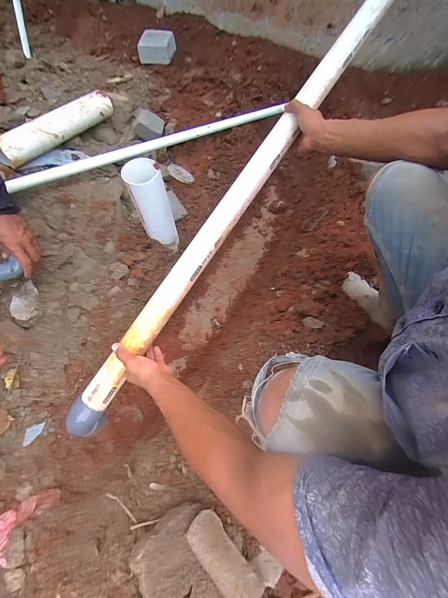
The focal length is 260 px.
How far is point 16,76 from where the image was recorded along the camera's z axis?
0.99 metres

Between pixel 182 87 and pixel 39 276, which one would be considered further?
pixel 182 87

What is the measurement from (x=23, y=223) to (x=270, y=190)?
96.0 centimetres

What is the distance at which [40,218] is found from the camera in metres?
0.78

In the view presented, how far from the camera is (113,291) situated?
75.1 centimetres

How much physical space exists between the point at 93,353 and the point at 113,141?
0.80 meters

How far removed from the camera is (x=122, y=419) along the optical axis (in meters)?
0.83

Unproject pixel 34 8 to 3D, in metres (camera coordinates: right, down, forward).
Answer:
(-1.120, -1.724, 1.407)

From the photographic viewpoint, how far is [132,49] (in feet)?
4.32

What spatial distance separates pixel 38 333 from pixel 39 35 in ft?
6.03

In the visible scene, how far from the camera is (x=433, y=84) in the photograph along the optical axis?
4.081ft

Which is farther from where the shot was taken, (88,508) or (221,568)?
(88,508)

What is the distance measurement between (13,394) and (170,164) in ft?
2.78

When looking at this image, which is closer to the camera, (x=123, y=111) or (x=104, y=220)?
(x=104, y=220)

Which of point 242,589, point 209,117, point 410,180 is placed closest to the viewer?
point 410,180

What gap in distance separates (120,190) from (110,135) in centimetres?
32.5

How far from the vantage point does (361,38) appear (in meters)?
0.58

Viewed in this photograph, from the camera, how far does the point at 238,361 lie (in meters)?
0.72

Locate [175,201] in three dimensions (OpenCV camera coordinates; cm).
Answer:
(-17.1, -35.3, 90.5)

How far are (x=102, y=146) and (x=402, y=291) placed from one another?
3.498ft

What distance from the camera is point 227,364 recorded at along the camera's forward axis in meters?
0.73

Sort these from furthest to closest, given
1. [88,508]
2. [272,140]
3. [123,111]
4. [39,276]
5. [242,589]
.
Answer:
[123,111] > [39,276] > [88,508] > [272,140] > [242,589]

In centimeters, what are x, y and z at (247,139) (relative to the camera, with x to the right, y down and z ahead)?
(9.7, -65.6, 101.8)
